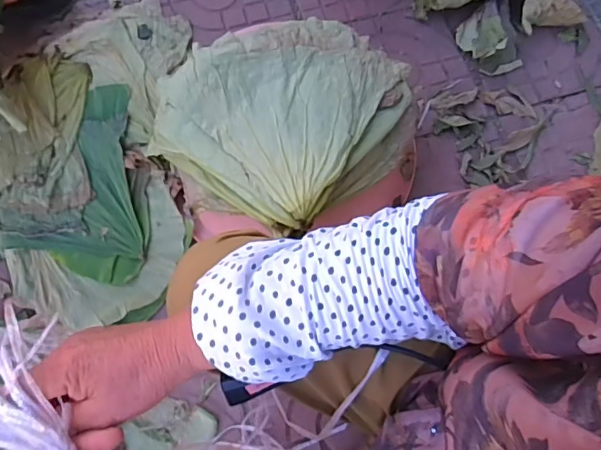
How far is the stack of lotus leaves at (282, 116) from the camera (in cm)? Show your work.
Edges: (153, 128), (415, 128)
True span ≈ 41.4 cm
Span in pixels = 415 - 153 = 262 px
Focal length ≈ 510 px
Distance = focal length × true span / span in pixels = 510 × 41.4 / 262 = 80.6 cm
